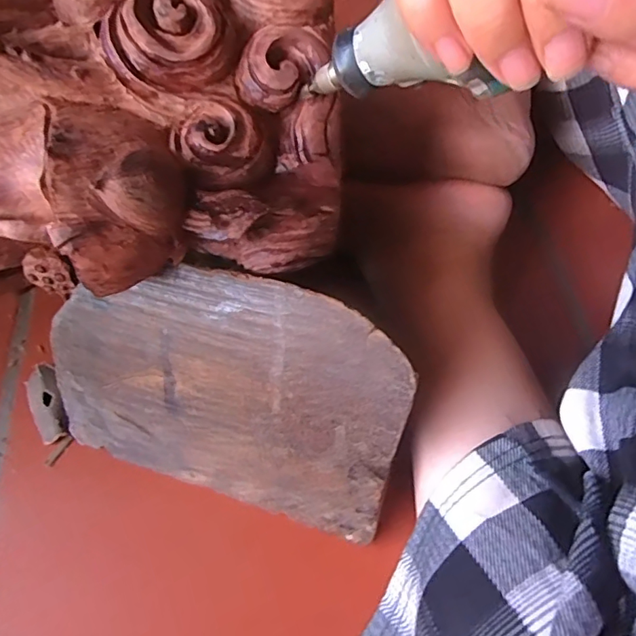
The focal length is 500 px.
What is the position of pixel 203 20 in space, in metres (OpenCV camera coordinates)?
(-0.046, -0.119, 0.200)

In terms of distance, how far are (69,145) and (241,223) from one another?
6.9cm

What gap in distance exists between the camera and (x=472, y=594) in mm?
195

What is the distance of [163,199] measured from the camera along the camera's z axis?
0.19 meters

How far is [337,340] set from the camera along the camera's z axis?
22.9cm

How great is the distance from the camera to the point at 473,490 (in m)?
0.23

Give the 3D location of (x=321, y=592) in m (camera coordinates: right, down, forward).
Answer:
(0.002, 0.157, 0.287)

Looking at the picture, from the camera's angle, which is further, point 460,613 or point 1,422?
point 1,422

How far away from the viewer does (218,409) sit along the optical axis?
26.1 centimetres

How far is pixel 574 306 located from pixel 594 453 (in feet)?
0.56

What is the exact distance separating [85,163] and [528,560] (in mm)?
225

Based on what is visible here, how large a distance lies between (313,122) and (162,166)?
0.07 meters

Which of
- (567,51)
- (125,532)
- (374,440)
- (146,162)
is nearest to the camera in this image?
(567,51)

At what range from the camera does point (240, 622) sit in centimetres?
28.0

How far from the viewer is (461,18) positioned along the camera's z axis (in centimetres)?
12.9

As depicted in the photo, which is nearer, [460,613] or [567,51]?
[567,51]

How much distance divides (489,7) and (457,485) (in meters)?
0.19

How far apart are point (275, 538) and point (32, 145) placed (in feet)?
0.80

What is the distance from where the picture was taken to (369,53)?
6.94 inches

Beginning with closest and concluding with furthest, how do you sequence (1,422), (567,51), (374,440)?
1. (567,51)
2. (374,440)
3. (1,422)

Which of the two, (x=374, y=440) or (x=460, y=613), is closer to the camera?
(x=460, y=613)

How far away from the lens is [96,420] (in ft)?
0.99

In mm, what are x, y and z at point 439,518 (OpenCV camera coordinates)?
(55, 91, 227)
